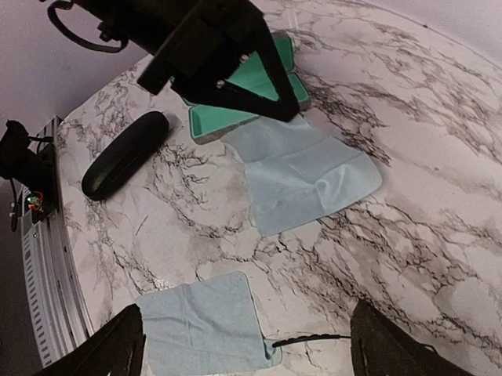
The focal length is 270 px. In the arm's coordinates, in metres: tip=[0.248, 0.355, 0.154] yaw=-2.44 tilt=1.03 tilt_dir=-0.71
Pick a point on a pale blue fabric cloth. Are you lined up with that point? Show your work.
Pale blue fabric cloth: at (303, 174)
Spot straight below the gripper: (289, 329)
Error right in the image ≈ 0.027 m
Error up in the image ≈ 0.150 m
Image right, in the arm's axes = (cos(yaw), sin(yaw)) = (cos(-2.44), sin(-2.44)) = (-0.764, -0.645)
Image up, in the arm's axes = (-sin(yaw), cos(yaw)) = (0.645, -0.764)
Move = error right · image right + error up · image up = 0.027 · (-0.764, -0.645) + 0.150 · (0.645, -0.764) = (0.076, -0.132) m
Target = tip + move = (0.248, 0.355) + (0.076, -0.132) = (0.324, 0.223) m
Distance to move = √(0.076² + (-0.132)²) = 0.152 m
Lined up (within 0.02 m)? 0.152 ≥ 0.02, so no
